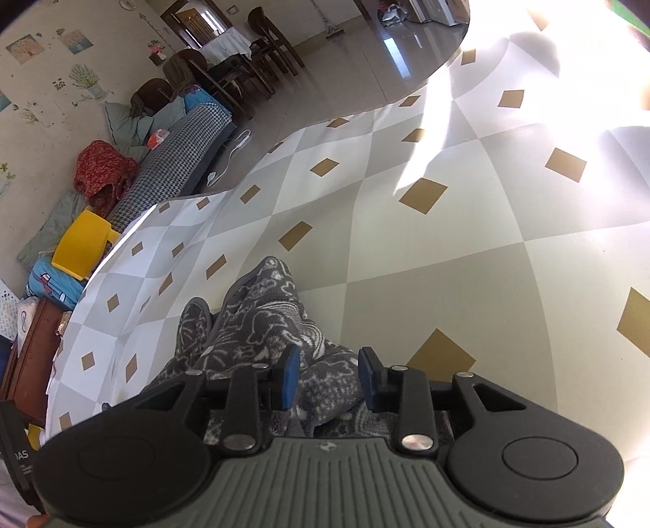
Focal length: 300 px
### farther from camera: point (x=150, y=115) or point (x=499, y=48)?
Point (x=150, y=115)

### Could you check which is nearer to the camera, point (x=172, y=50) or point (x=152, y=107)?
Point (x=152, y=107)

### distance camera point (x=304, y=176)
Around 0.52 m

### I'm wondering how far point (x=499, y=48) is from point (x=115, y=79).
Around 2.90 m

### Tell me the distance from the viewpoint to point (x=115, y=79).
Around 1.71 m

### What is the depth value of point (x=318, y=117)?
Around 1.46 m

